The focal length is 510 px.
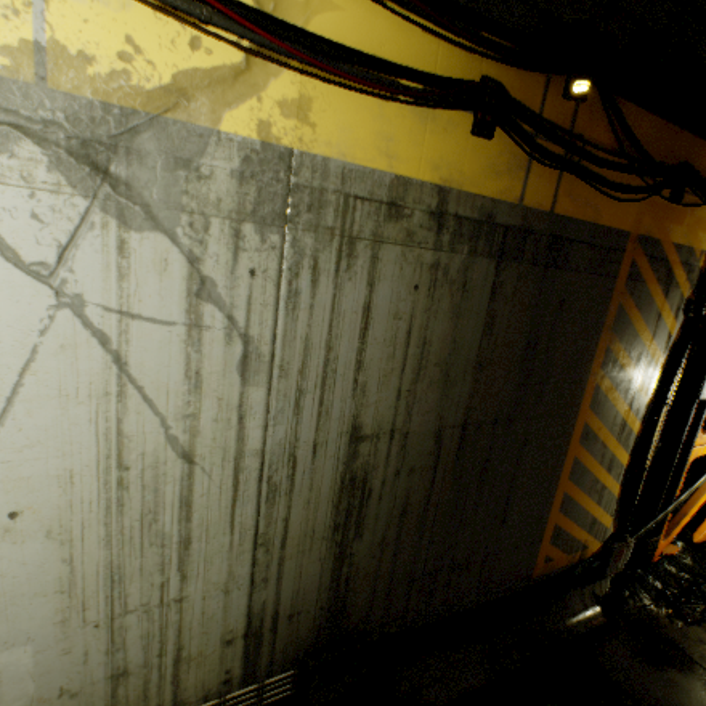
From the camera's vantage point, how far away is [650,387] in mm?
6609

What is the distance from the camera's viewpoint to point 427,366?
4479 millimetres

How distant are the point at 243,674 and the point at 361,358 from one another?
2.98 m

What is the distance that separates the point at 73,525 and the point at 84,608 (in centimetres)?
67

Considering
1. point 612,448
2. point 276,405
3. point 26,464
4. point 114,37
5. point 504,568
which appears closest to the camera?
point 114,37

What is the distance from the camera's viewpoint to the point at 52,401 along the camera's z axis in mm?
3077

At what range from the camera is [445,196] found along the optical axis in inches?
161

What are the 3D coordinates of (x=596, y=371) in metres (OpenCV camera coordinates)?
(2.86, 0.23, 5.84)

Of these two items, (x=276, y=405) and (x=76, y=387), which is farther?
(x=276, y=405)

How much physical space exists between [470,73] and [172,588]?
4.41m

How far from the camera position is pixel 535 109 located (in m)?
4.31

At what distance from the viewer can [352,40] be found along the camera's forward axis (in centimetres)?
341

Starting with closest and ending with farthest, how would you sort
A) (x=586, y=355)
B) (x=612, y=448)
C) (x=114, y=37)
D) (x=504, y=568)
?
(x=114, y=37) < (x=586, y=355) < (x=504, y=568) < (x=612, y=448)

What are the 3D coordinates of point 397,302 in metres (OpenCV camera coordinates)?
(0.36, -0.39, 4.13)

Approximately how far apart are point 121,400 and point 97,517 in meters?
0.82

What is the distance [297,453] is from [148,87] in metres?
2.54

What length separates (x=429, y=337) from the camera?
440 centimetres

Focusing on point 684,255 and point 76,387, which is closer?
point 76,387

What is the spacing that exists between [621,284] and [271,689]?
18.0 feet

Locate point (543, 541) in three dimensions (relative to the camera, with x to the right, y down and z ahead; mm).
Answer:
(2471, 2455, 6319)

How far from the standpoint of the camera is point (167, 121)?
3018 millimetres

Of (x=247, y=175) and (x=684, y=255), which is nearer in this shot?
(x=247, y=175)

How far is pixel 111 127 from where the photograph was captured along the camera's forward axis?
290cm
